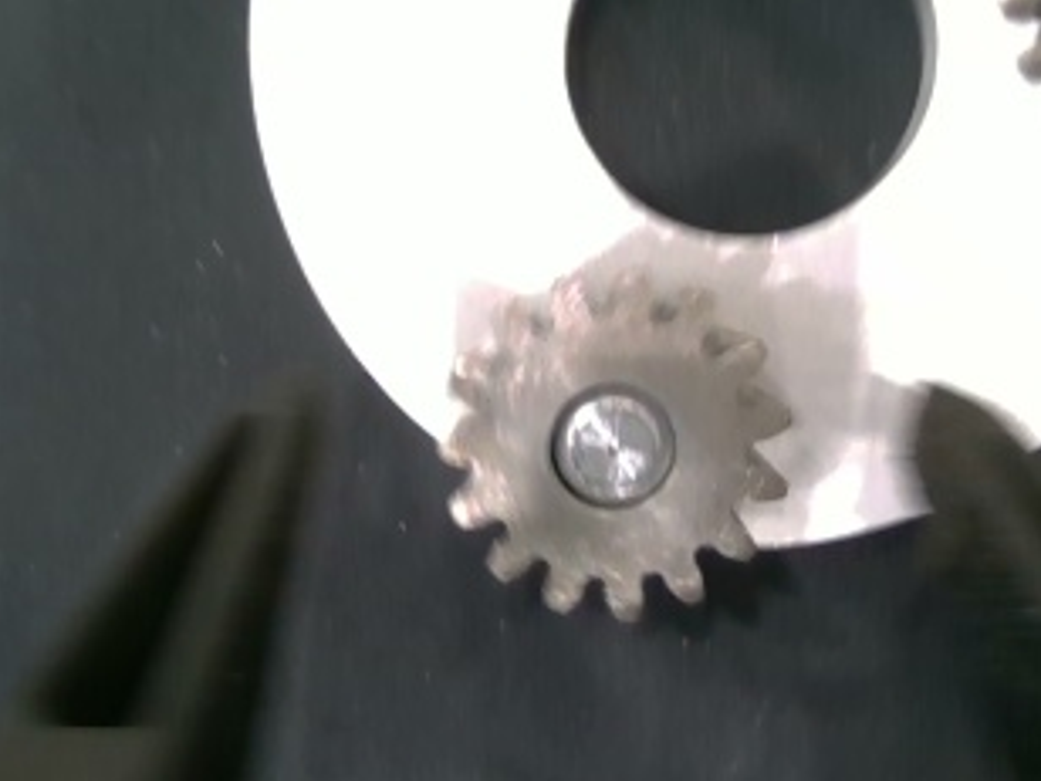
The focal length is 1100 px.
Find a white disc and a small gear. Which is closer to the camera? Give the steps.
White disc: pixel (998, 275), depth ≈ 15.0 cm
Small gear: pixel (623, 414), depth ≈ 12.1 cm
Compare the depths: 12.1 < 15.0
Closer: small gear
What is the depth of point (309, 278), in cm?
16.2
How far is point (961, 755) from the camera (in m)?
0.17
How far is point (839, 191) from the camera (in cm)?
15.6
